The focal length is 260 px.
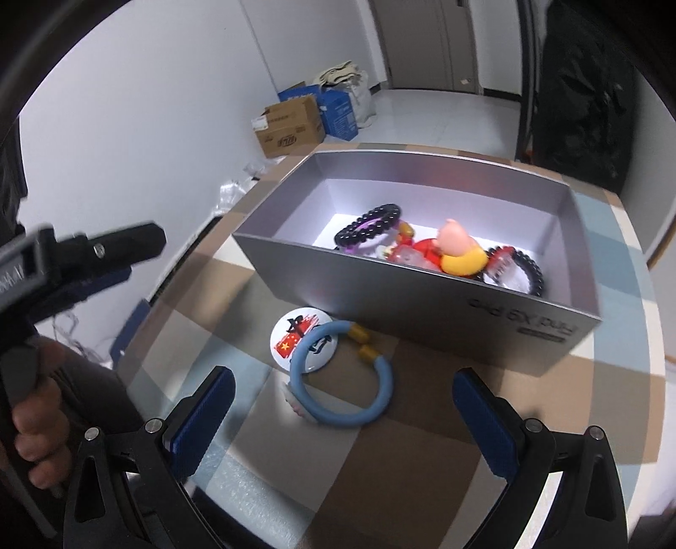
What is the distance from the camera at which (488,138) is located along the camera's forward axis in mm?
1040

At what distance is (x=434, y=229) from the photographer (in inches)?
7.23

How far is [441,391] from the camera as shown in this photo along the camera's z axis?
0.12 meters

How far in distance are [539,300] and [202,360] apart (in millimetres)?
198

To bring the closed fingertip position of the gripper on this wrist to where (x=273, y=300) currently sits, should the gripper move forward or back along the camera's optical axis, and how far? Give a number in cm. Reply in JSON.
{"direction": "forward", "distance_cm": 5.1}

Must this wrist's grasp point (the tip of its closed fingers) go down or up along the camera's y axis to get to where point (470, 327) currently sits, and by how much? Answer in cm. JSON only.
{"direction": "up", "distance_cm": 2.2}

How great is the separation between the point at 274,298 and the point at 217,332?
0.05 metres

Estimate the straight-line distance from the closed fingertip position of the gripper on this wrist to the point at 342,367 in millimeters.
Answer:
14

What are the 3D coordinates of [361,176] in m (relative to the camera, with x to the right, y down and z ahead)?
(0.012, -0.086, 0.178)

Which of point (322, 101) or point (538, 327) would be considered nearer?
point (538, 327)

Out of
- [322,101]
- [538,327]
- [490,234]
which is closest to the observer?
[538,327]

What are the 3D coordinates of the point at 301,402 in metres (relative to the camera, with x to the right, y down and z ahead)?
(-0.022, 0.054, 0.122)

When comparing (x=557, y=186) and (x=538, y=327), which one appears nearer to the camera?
(x=538, y=327)

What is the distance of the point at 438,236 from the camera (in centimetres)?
14.2

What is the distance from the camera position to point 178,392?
0.499ft

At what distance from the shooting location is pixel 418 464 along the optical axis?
10.2cm

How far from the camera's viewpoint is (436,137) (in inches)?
43.98

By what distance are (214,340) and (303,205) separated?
0.12 metres

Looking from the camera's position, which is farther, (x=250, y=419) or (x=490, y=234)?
(x=490, y=234)

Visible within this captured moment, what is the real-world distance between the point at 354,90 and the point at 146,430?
5.073 ft

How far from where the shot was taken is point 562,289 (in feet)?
0.34

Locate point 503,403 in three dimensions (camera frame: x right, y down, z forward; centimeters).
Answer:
(5.4, 3.7, 7.1)

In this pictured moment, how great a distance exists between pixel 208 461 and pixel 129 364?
0.14 meters

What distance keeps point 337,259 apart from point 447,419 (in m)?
0.09

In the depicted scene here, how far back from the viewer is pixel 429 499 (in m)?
0.09

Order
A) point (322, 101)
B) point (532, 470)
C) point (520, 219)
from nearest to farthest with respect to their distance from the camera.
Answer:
point (532, 470) → point (520, 219) → point (322, 101)

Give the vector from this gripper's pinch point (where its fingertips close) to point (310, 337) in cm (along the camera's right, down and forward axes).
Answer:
(-2.0, -1.2, 1.6)
